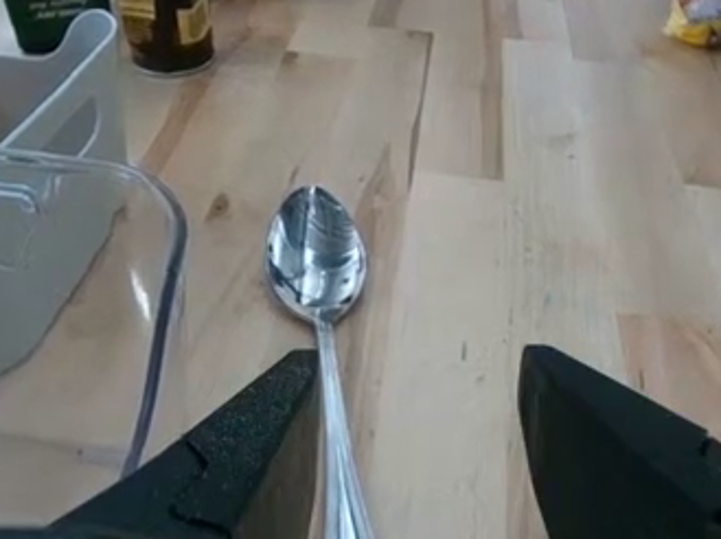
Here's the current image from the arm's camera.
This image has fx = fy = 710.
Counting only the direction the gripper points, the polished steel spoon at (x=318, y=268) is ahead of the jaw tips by 15.6 centimetres.
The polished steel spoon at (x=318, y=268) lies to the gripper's left.
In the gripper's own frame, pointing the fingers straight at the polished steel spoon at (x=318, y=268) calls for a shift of 2.5 centimetres to the left and 4.3 centimetres down.
